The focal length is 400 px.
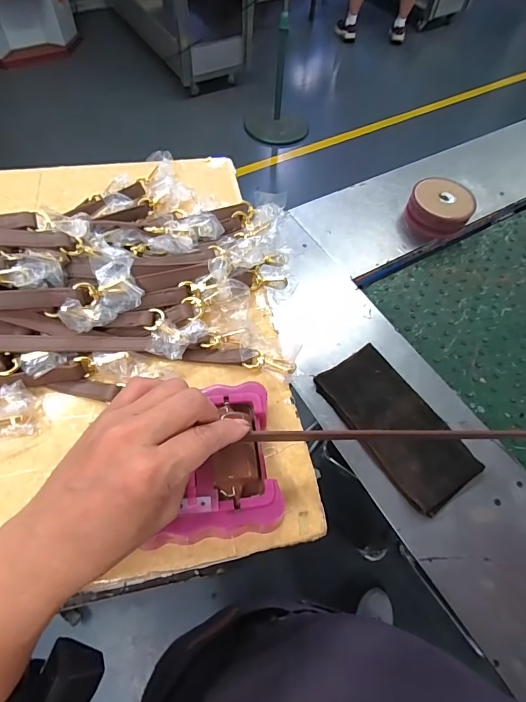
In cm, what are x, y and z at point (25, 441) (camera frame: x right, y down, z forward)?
(-18.9, 7.2, 31.7)

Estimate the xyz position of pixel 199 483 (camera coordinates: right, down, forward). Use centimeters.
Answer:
(-4.4, 9.2, 27.7)

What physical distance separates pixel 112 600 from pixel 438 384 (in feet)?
3.600

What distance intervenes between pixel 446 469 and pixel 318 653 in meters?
0.331

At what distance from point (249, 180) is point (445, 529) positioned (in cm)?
211.9

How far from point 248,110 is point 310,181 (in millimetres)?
593

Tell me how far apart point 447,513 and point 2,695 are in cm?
48.2

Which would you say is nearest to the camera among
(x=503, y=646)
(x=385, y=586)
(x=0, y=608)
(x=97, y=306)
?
(x=0, y=608)

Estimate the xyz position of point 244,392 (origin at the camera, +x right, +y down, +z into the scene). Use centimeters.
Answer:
(-1.5, 3.3, 31.9)

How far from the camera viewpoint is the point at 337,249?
2.498ft

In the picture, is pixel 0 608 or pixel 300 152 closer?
pixel 0 608

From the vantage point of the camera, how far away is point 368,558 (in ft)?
3.940

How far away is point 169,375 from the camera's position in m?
0.347

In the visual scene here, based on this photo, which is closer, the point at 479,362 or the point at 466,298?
the point at 479,362

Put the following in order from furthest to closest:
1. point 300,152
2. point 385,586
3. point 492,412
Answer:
point 300,152
point 385,586
point 492,412

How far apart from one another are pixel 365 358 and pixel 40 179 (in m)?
0.505

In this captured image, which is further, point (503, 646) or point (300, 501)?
point (503, 646)

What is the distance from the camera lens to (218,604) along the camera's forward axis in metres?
1.177

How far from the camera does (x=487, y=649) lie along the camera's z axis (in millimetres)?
449

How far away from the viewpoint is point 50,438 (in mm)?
325

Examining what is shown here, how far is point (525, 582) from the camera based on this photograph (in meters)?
0.482

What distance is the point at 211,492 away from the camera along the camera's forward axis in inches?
10.83

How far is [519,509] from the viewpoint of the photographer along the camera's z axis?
1.732 feet
